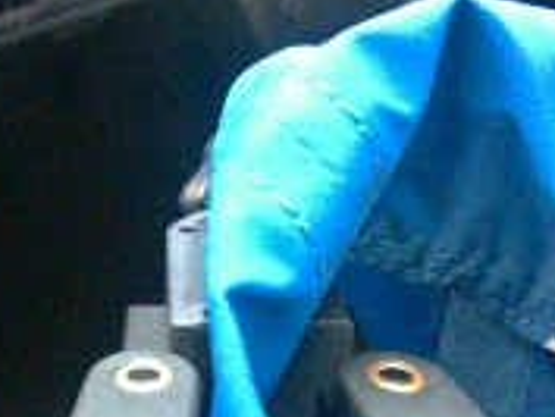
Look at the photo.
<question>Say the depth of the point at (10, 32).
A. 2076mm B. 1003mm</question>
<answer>B</answer>
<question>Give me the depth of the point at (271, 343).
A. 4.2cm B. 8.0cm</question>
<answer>B</answer>
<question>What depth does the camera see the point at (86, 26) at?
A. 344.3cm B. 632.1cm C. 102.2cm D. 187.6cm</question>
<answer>C</answer>
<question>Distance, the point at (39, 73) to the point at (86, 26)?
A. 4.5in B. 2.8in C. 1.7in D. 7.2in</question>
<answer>A</answer>
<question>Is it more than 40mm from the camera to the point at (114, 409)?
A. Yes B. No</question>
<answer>A</answer>
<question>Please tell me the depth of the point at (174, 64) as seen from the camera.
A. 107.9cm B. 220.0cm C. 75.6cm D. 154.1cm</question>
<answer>A</answer>
